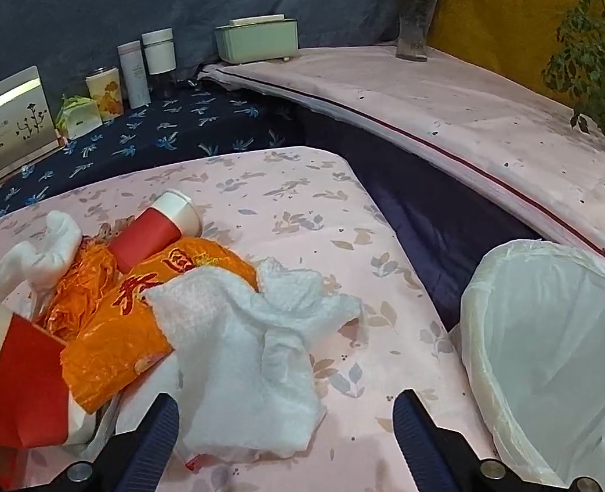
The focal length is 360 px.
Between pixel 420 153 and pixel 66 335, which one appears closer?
pixel 66 335

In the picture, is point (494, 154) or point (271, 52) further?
point (271, 52)

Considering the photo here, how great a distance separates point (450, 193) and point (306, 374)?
0.48 m

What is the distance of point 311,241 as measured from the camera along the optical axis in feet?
1.00

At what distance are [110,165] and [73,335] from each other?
1.532 ft

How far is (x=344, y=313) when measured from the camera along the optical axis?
18.0cm

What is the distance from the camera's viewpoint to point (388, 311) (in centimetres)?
23.9

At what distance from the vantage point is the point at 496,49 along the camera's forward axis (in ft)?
2.83

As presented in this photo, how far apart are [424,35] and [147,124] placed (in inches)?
32.15

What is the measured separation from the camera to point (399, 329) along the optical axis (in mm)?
227

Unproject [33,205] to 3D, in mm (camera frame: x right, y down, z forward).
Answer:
(-390, -79, 421)

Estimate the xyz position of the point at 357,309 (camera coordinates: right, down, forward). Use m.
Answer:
(0.029, 0.033, 0.185)

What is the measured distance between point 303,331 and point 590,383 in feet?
1.16

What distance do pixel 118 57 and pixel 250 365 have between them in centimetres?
94.0

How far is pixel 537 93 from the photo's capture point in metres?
0.82

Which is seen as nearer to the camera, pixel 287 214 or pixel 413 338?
pixel 413 338

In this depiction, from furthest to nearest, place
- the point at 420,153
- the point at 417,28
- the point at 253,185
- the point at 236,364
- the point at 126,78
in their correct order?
the point at 417,28, the point at 126,78, the point at 420,153, the point at 253,185, the point at 236,364

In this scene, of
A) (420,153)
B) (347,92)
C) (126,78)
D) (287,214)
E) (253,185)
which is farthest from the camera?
(126,78)

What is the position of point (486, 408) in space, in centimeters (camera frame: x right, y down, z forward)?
(10.5, 8.6, 16.7)

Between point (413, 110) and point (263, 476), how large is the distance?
1.530 ft

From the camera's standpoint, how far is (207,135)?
67.8 cm

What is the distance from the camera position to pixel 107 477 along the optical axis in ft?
0.20

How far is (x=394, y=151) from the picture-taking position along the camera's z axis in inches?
25.02
